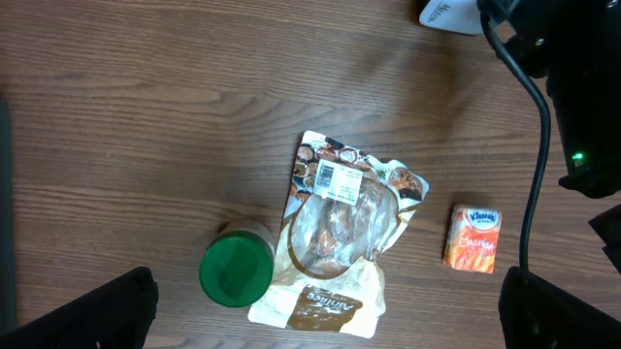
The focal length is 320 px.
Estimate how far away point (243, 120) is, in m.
0.36
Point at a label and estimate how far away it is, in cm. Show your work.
Position in the image: (340, 178)
Endpoints: (317, 176), (359, 188)
Apparent size = √((359 - 317)² + (188 - 176)²) = 44 px
Physical size ≈ 4.8 cm
Distance = focal length · physical size / apparent size = 320 · 4.8 / 44 = 34.9 cm
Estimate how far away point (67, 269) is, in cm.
34.5
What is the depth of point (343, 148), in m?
0.35
